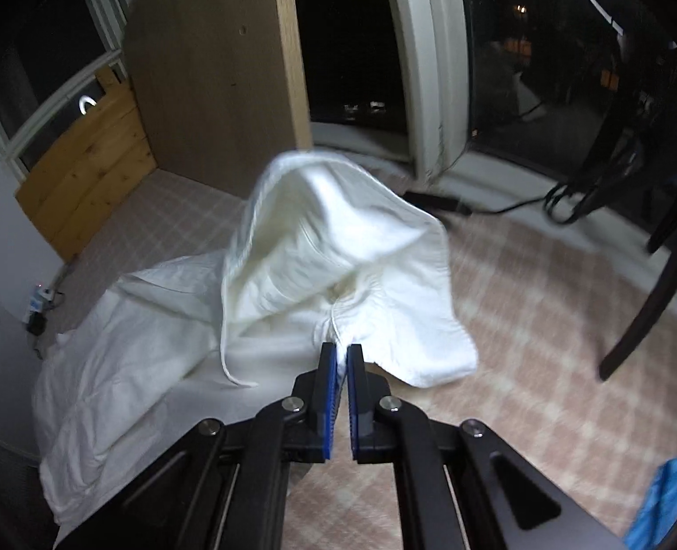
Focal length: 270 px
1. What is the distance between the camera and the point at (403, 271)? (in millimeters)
152mm
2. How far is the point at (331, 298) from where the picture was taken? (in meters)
0.145m
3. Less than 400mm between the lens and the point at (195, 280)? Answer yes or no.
Yes
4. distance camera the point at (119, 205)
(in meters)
0.519m
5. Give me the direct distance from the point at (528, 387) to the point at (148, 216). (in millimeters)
590mm
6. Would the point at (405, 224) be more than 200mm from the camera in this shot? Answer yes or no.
No
